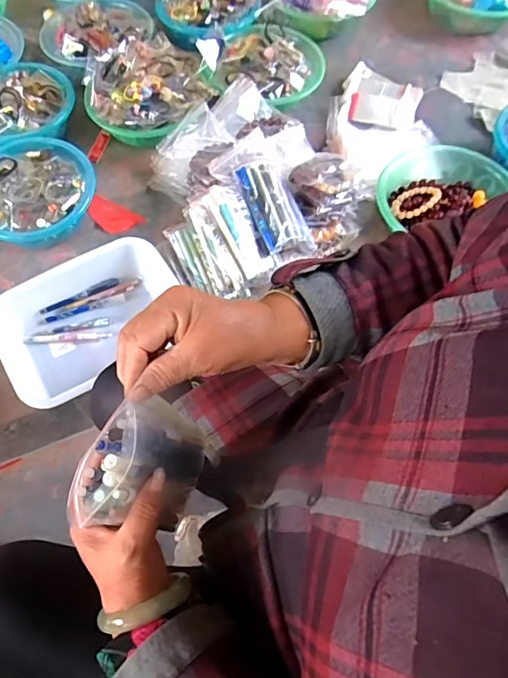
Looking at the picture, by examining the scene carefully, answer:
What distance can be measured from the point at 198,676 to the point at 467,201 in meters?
0.83

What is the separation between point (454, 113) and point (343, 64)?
280 mm

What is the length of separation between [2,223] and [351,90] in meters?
0.77

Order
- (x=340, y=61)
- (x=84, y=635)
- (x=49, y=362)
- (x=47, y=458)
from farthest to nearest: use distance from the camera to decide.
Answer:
(x=340, y=61)
(x=47, y=458)
(x=49, y=362)
(x=84, y=635)

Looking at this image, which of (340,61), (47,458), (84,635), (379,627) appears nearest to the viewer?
(379,627)

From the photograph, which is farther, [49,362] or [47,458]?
[47,458]

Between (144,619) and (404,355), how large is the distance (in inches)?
9.74

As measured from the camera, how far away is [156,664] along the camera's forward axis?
28.1 centimetres

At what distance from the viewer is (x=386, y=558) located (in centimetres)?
24.2

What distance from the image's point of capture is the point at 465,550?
21.2 cm

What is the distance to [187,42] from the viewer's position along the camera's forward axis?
1015mm

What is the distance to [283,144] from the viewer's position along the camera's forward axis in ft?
2.83

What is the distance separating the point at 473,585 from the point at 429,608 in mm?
21

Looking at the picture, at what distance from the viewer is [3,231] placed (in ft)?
2.33

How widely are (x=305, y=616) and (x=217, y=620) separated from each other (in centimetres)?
10.7

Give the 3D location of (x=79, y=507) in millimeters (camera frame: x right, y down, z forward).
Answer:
(-125, 118, 290)

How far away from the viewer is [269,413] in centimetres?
48.7

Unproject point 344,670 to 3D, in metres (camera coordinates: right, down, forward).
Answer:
(0.039, 0.163, 0.225)

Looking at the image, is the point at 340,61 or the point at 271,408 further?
the point at 340,61

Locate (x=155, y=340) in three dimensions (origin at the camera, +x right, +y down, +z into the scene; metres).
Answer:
(-0.072, 0.002, 0.301)

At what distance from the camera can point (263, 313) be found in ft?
1.09

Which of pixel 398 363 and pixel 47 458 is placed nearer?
pixel 398 363

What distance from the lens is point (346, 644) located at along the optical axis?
0.23m
